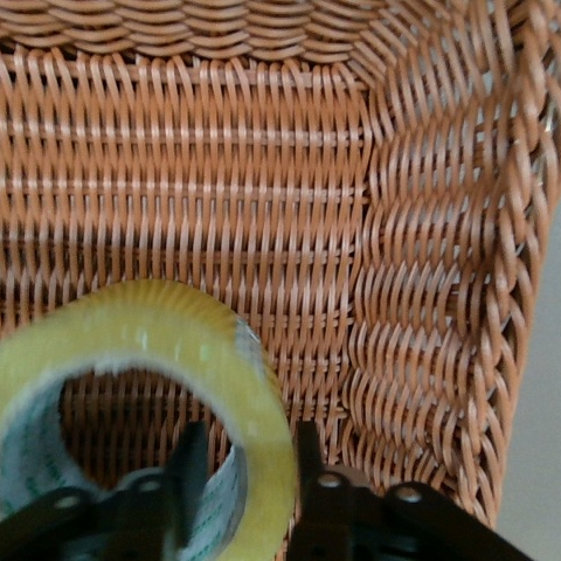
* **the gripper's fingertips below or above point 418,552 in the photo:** Above.
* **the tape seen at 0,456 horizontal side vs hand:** Left.
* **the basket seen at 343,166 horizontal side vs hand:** Right.
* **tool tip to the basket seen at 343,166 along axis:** 2 centimeters.
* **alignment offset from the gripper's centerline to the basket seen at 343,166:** 3 centimeters right, then 10 centimeters up.
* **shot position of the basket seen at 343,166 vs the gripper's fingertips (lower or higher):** Higher.
